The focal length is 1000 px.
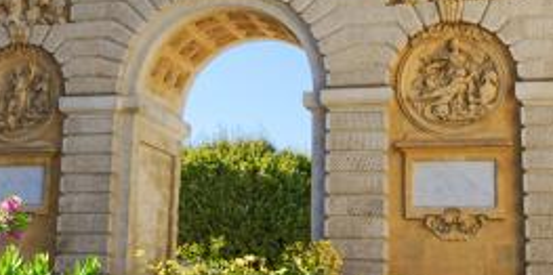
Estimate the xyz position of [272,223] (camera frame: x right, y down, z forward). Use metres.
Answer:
(-0.14, 2.53, 29.96)

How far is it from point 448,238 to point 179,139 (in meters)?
5.35

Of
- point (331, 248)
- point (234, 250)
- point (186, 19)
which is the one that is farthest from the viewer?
point (234, 250)

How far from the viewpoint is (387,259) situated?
13453 mm

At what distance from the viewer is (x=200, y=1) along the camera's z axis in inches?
583

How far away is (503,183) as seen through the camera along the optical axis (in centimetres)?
1343

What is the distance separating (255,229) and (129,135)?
15372mm

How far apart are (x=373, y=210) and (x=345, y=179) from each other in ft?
1.86

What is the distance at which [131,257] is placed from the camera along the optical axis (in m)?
14.7

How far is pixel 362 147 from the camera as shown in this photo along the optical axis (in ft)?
45.0

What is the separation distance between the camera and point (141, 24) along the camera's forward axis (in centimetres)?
1492

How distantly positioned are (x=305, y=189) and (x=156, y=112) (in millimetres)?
14921

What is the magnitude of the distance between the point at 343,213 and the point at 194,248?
605cm

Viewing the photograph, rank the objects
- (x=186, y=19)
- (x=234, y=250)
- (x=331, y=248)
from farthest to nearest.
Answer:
1. (x=234, y=250)
2. (x=186, y=19)
3. (x=331, y=248)

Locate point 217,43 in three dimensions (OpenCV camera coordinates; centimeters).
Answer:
(-97, -156, 1644)

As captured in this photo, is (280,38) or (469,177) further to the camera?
(280,38)

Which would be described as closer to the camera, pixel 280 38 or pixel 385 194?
pixel 385 194

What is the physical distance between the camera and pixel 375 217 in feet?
44.3

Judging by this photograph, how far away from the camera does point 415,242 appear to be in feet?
44.3

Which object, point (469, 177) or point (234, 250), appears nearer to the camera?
point (469, 177)

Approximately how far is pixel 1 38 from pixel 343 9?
17.8ft

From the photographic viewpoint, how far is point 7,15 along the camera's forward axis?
15.5 m

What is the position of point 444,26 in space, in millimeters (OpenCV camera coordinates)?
(2291, -1529, 13887)
